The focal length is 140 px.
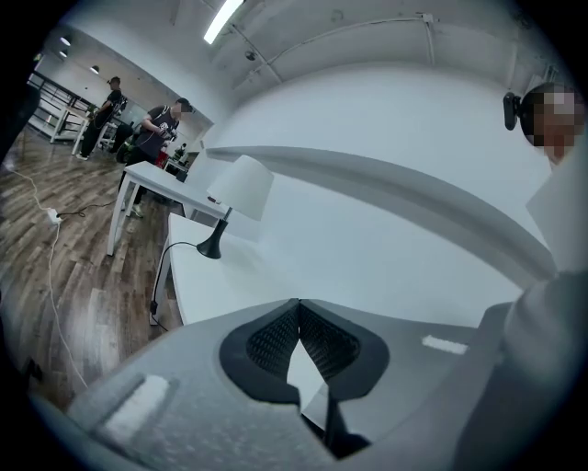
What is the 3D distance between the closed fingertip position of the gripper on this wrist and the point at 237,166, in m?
0.435

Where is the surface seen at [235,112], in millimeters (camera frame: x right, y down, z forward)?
(-1379, -2730, 2459)

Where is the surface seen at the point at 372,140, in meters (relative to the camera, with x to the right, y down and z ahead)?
(0.390, -0.467, 0.582)

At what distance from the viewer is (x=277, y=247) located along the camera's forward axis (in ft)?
2.947

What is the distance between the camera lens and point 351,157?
0.645 m

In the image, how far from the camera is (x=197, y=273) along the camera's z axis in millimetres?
321

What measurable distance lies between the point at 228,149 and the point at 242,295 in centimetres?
213.1

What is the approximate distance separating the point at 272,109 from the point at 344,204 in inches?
62.56

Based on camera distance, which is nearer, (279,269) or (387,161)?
(387,161)

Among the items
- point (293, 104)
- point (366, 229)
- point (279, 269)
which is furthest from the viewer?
point (293, 104)

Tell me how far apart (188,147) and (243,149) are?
11.333ft

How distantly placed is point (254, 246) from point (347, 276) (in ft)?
1.917

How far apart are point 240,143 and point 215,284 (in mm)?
1697

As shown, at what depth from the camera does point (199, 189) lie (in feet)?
6.849

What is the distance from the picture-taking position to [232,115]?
2473mm

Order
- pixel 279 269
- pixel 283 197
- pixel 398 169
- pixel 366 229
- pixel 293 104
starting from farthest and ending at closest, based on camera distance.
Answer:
pixel 293 104, pixel 283 197, pixel 279 269, pixel 366 229, pixel 398 169

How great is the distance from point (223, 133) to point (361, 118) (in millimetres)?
2600

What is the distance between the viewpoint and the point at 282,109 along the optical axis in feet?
4.072

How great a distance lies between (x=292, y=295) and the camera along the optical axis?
1.804ft

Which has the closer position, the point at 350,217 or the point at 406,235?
the point at 406,235

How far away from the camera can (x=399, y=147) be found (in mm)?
500

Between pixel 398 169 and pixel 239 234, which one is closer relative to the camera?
pixel 398 169

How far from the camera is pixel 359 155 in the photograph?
59.6cm

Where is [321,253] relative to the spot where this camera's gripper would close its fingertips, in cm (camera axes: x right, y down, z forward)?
(12.7, 6.3, 62.6)

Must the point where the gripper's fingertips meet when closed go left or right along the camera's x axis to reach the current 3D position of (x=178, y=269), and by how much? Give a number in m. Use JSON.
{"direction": "left", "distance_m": 0.304}

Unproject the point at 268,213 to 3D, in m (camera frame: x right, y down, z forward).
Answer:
(-0.205, -0.136, 1.031)

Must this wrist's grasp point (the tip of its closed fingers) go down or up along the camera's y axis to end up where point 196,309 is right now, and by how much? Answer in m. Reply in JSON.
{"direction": "down", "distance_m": 0.103}
